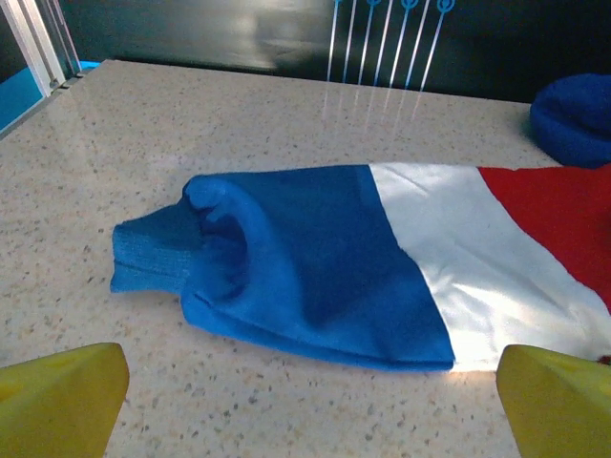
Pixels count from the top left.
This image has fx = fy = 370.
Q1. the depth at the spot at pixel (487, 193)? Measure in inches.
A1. 10.8

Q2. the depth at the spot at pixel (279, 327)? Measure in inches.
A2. 6.8

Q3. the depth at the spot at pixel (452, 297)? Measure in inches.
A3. 7.8

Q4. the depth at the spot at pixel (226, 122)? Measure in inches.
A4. 13.7

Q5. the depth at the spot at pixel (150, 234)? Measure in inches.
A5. 7.3

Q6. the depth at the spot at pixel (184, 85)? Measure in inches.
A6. 15.8

